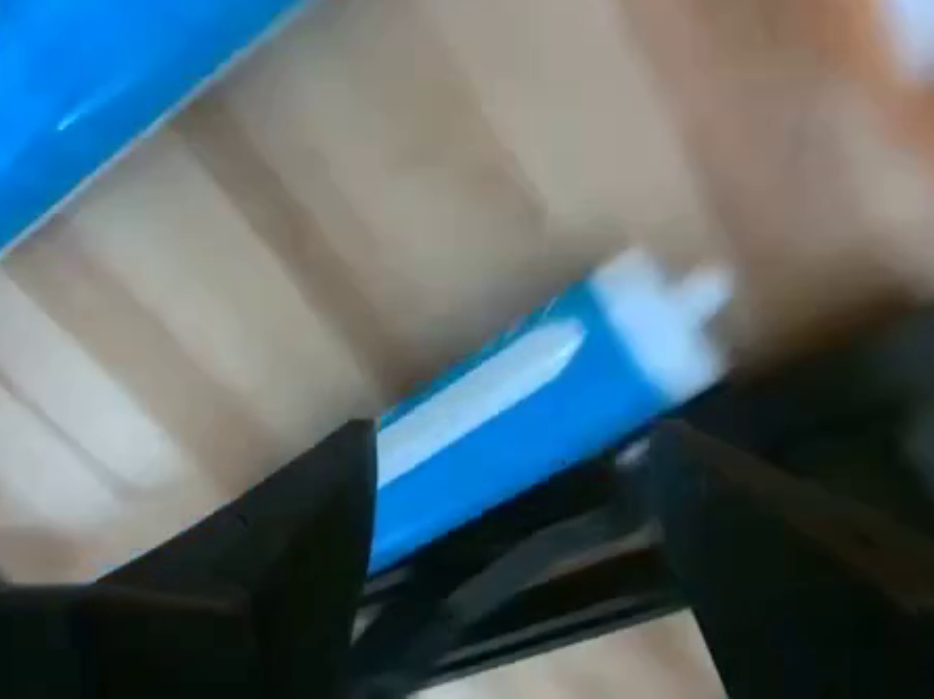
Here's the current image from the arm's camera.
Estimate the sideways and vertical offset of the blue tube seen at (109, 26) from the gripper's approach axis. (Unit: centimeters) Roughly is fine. left: 9, up: 7
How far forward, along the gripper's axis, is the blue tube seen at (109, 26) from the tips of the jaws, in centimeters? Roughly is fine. 8
